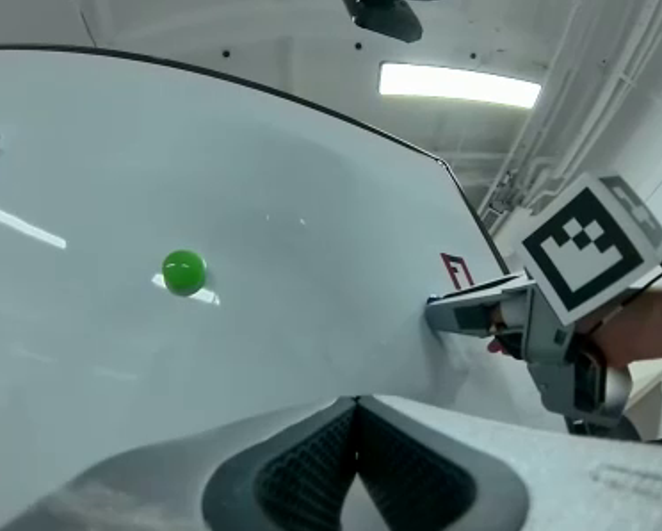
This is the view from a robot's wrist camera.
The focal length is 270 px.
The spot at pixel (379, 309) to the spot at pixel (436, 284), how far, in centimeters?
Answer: 10.0 centimeters.
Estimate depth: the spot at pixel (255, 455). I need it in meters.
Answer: 0.060 meters.
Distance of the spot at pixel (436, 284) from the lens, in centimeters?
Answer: 30.1 centimeters.
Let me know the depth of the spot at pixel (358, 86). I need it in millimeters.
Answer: 2134 millimeters.
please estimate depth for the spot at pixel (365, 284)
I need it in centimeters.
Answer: 25.3 centimeters.
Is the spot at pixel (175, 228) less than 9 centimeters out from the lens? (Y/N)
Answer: N.
